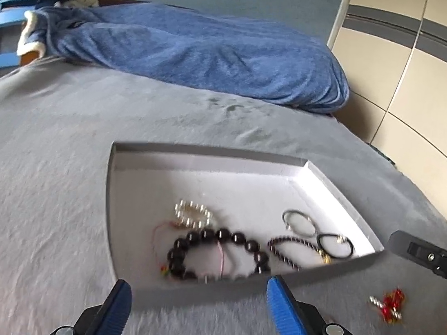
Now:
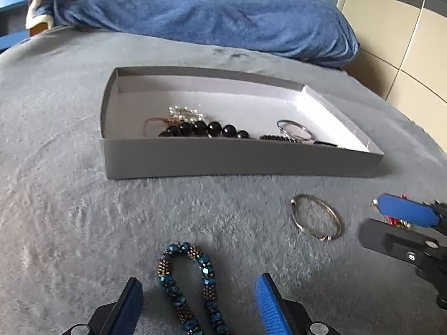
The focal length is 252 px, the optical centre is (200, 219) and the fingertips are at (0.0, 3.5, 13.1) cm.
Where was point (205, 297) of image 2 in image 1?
out of view
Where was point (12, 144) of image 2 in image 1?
[1, 239]
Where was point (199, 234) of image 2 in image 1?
out of view
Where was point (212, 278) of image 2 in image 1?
out of view
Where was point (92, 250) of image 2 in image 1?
out of view
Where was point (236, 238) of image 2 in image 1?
out of view
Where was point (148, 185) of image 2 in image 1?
[163, 317]
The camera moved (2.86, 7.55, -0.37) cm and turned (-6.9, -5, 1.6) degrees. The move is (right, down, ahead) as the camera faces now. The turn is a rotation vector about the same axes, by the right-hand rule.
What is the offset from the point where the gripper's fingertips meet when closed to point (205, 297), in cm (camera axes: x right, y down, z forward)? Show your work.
Same point in image 1: out of view, so can't triangulate
Depth by eye ≈ 12.9 cm
Right of the camera = (x - centre x) * depth / focal length = (205 - 200) * 12.9 / 252 = 0.3 cm
Down from the camera = (y - centre y) * depth / focal length = (297 - 219) * 12.9 / 252 = 4.0 cm
Offset = (right, down, depth) - fingertips = (0.3, 4.0, 12.9) - (0.0, 3.5, 13.1) = (0.3, 0.5, -0.2) cm
Is that point where the fingertips would close? yes
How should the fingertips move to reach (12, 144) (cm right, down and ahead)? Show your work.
Same point in image 1: (1, 239)
Lens distortion: too large to triangulate
Depth by eye ≈ 19.0 cm
Right of the camera ≈ -18.7 cm
Down from the camera ≈ -7.5 cm
Offset = (right, down, depth) - fingertips = (-18.7, -7.5, 19.0) - (0.0, 3.5, 13.1) = (-18.7, -11.0, 5.9) cm
Is that point where the fingertips would close? no
